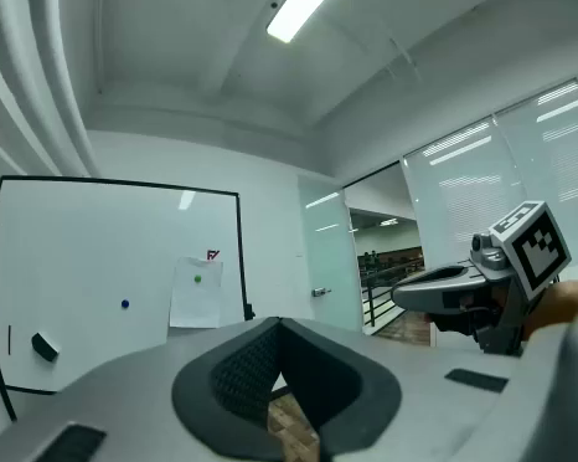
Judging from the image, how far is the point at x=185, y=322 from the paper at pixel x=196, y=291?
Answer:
0.5 feet
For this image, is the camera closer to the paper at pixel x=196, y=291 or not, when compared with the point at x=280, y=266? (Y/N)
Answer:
Y
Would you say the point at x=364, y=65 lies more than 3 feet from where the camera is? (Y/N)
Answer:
Y
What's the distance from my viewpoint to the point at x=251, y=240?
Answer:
5.7 feet
